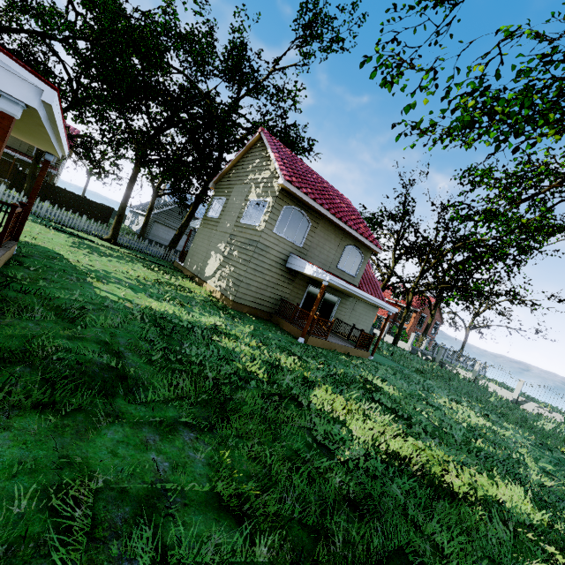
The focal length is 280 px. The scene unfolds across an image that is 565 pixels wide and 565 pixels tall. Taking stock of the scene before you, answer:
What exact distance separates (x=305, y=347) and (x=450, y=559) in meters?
8.50

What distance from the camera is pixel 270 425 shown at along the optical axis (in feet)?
13.7

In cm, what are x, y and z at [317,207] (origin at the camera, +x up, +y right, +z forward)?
(369, 173, 1399)

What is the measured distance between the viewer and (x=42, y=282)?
6.41m

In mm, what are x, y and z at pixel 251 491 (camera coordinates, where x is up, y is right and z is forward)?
(-2047, -307, 2770)

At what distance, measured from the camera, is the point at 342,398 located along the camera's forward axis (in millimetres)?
6707

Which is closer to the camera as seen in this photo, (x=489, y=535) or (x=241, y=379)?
(x=489, y=535)

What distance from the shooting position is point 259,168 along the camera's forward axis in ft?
50.3

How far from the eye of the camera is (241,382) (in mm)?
5383

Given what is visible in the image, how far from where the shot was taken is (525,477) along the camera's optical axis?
709 centimetres

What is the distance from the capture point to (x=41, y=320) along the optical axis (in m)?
4.70

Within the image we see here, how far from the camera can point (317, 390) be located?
20.7 ft

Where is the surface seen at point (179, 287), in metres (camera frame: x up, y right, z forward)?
(-0.22, -4.61, 12.66)

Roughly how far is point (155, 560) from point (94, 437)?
1.35 metres

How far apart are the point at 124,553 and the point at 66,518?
0.49 metres

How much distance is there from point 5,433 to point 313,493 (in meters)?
3.17

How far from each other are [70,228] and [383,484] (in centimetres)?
2128

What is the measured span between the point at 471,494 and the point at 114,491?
576 centimetres

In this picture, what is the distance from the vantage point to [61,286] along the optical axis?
669 cm

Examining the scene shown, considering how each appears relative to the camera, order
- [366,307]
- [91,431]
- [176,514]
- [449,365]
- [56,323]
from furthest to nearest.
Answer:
[449,365]
[366,307]
[56,323]
[91,431]
[176,514]

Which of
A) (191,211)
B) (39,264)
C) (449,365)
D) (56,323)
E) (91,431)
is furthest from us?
(449,365)

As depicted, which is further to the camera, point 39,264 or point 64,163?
point 64,163

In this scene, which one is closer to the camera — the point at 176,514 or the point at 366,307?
the point at 176,514
